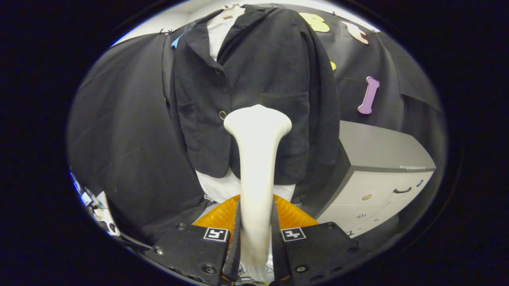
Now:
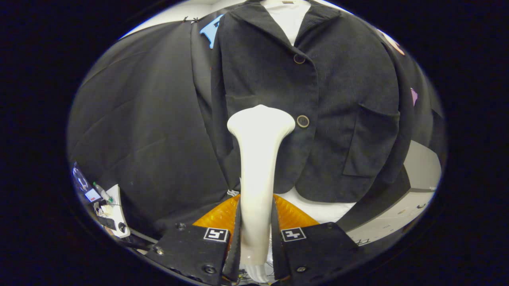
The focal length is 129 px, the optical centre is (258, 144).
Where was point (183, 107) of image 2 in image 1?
[155, 118]
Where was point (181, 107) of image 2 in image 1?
[153, 118]
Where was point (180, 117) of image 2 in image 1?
[153, 127]
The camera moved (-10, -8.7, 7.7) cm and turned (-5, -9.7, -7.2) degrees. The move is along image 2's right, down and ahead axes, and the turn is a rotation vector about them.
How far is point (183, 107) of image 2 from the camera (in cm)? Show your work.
Same point in image 1: (155, 118)
Lens distortion: too large to triangulate
Estimated depth ≈ 63.9 cm
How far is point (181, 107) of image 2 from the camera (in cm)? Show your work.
Same point in image 1: (153, 118)
Lens distortion: too large to triangulate
Estimated depth ≈ 62.8 cm
